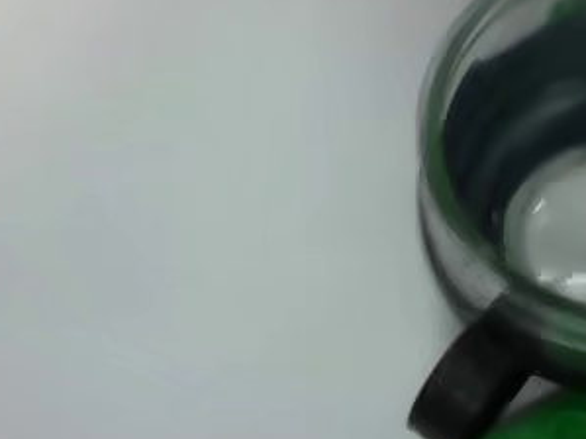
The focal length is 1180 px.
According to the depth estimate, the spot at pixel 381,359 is 0.241m from the camera.
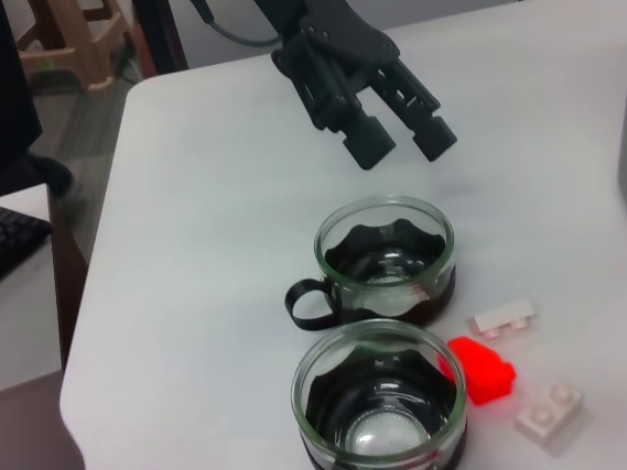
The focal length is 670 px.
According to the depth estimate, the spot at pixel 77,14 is 2.189m from the camera.
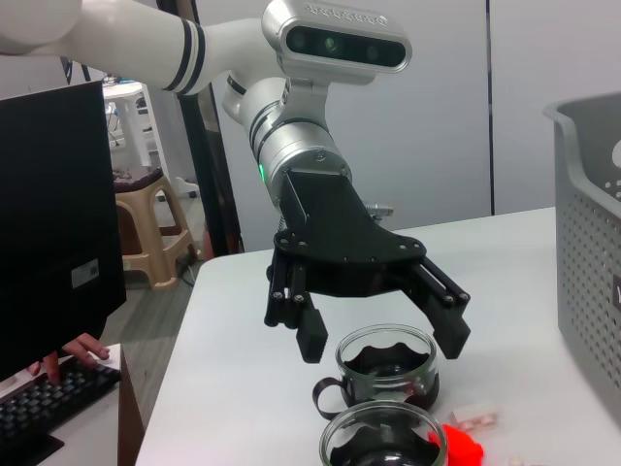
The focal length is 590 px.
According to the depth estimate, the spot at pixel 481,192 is 0.888m from the camera.
